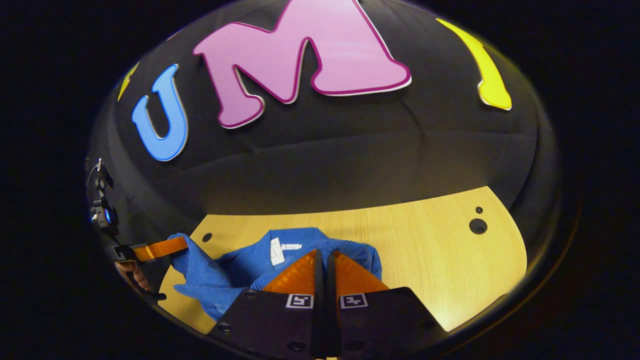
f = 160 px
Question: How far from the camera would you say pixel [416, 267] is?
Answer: Roughly 22.9 cm.

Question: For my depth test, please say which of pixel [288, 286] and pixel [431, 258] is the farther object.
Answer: Pixel [431, 258], by depth.

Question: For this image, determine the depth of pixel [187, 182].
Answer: Around 40.9 cm.

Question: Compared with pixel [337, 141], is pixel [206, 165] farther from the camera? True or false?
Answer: True

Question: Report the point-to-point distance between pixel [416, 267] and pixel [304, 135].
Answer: About 36.7 cm, straight-line.

